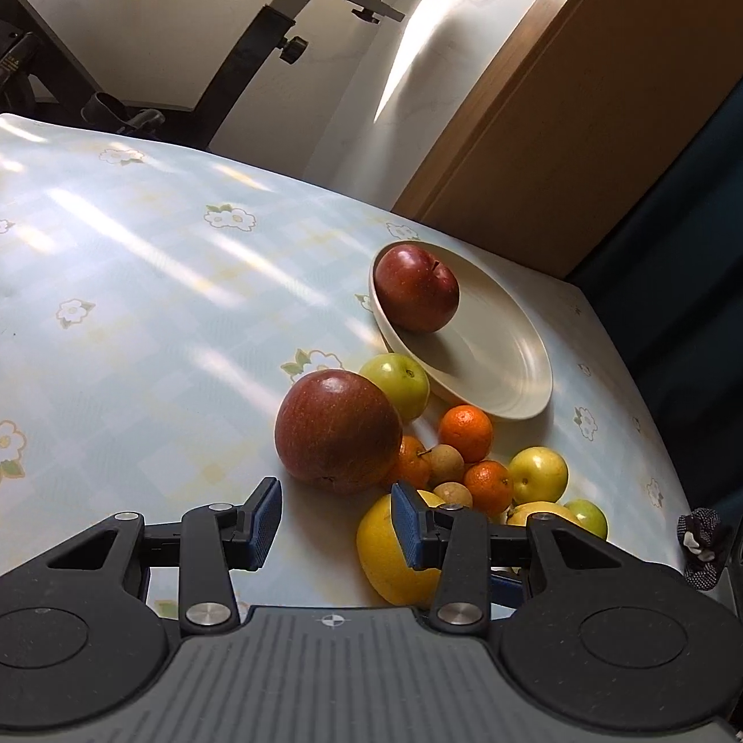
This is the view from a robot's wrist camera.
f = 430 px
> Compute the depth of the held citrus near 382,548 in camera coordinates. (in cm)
About 19 centimeters.
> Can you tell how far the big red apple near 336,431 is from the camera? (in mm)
About 186 millimeters.
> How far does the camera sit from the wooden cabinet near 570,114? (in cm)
About 38 centimeters.
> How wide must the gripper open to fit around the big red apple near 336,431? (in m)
About 0.06 meters.
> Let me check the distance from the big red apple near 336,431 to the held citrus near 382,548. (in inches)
About 2 inches.
